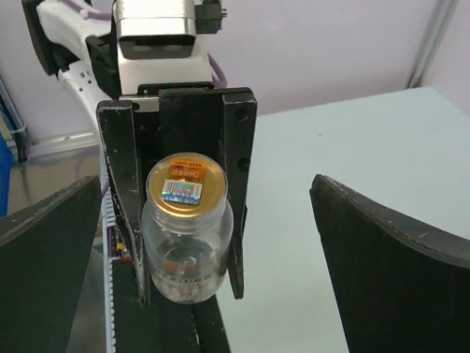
(1) Ignoring left-right and up-down, how far ahead of the fingers along the approach axis is the gold cap at column 215, row 180? Answer in a sentence.
Solution: In the pointing direction, the distance still to close between the jaws and the gold cap at column 215, row 180 is 1.9 centimeters.
(2) What distance is the jar at column 188, row 213 from the robot's fingertips? Reply in plain English.
Solution: Distance from the fingertips to the jar at column 188, row 213: 3.0 centimeters.
(3) lateral offset of the gold cap at column 215, row 180 from the gripper fingers? Answer in a sentence.
Solution: The sideways correction needed to align the end effector with the gold cap at column 215, row 180 is 0.5 centimeters to the right.
